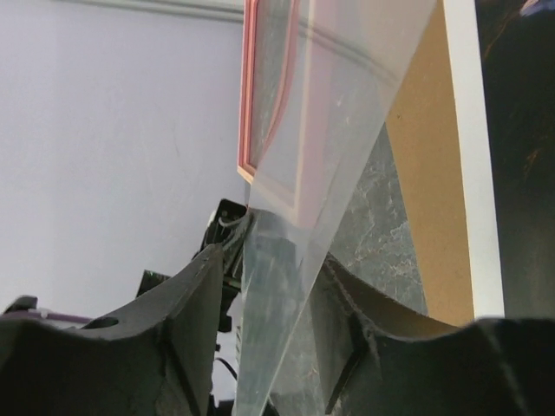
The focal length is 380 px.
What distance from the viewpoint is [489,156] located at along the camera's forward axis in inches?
5.88

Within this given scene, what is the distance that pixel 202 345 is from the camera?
0.098 m

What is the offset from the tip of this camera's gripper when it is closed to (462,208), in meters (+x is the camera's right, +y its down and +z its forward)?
(0.085, -0.017, 0.015)

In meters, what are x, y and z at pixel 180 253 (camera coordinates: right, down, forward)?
(-0.217, 0.102, 0.833)

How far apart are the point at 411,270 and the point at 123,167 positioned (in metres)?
0.741

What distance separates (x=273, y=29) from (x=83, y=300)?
66.0 centimetres

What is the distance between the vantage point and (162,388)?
2.45 inches

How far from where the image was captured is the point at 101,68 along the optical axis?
80.2 cm

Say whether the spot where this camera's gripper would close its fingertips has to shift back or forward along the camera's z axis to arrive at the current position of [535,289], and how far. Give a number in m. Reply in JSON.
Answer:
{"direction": "back", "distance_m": 0.021}

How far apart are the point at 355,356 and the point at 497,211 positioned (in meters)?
0.109

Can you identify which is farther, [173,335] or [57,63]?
[57,63]

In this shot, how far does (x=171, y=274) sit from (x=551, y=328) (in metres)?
0.848

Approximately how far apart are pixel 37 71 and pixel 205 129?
0.366 metres

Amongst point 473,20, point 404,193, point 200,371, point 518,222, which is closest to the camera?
point 200,371

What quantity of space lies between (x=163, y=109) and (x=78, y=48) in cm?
21.7

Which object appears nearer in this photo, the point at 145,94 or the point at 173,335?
the point at 173,335

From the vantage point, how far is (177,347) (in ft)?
0.235

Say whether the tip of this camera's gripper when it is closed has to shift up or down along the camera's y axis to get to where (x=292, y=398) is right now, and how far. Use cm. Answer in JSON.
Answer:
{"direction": "down", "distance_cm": 19.5}

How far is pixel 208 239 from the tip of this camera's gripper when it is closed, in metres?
0.320

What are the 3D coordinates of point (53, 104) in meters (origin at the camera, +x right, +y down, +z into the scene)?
(-0.476, -0.220, 0.780)

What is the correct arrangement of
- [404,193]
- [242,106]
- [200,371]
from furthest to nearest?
[242,106] → [404,193] → [200,371]

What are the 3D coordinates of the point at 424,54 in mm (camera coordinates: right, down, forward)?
(75, -78, 192)

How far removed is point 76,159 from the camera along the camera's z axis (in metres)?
0.790

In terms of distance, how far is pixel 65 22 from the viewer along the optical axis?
0.785 m

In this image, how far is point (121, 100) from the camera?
0.812 m

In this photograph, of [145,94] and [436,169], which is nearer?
[436,169]

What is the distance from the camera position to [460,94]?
16.6cm
